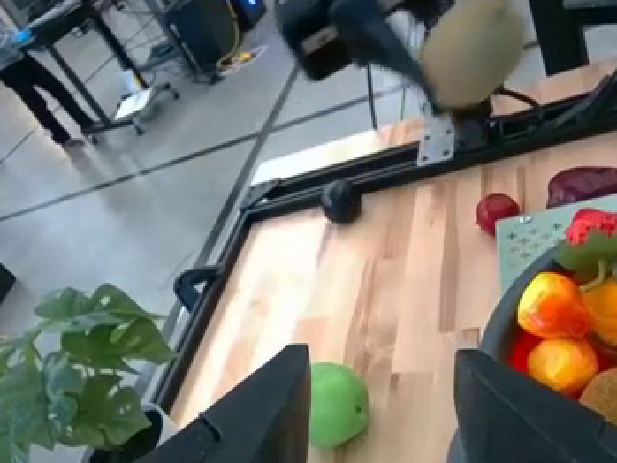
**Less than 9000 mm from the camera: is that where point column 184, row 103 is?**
Yes.

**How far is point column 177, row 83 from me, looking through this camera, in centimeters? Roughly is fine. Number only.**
496

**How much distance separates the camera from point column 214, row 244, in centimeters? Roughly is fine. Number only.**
273

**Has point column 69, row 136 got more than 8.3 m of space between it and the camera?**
No.

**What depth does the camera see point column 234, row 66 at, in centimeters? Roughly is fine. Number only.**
472

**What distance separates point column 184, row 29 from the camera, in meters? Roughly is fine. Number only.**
4.54

